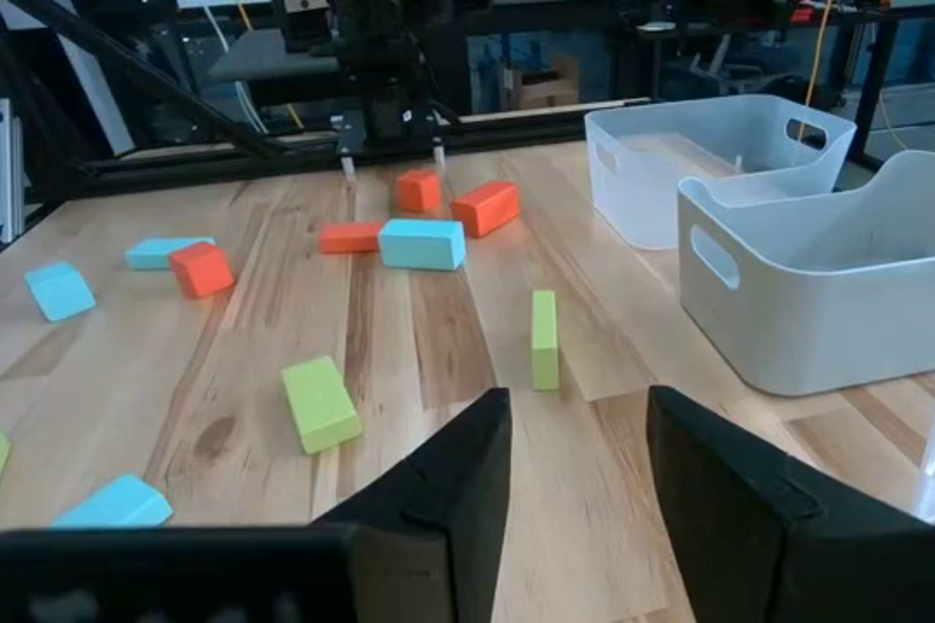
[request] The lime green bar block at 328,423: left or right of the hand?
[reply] The answer is left.
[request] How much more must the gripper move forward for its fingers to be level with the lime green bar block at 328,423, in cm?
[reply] Roughly 15.1 cm ahead of the tips.
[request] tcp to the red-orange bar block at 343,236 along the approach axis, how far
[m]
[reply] 0.373 m ahead.
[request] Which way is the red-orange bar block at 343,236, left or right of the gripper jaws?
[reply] Easy: left.
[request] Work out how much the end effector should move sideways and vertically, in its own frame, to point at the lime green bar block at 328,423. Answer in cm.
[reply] Shift 11.5 cm left and 9.6 cm down.
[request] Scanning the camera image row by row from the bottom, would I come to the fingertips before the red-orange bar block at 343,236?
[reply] Yes.
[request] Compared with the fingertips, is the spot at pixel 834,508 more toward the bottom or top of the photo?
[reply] The spot at pixel 834,508 is closer to the bottom edge than the fingertips.
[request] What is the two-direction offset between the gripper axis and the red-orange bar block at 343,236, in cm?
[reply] Shift 17.2 cm left and 5.0 cm down.
